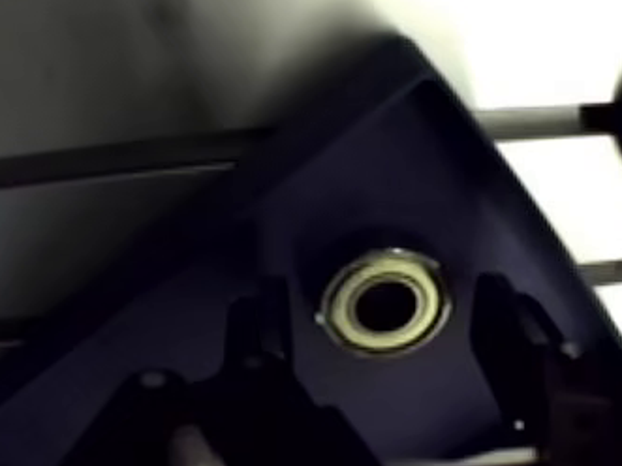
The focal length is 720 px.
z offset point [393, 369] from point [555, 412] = 9.6 cm
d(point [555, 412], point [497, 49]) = 9.2 cm
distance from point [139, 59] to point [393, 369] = 11.2 cm
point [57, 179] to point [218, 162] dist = 4.2 cm
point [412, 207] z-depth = 18.1 cm
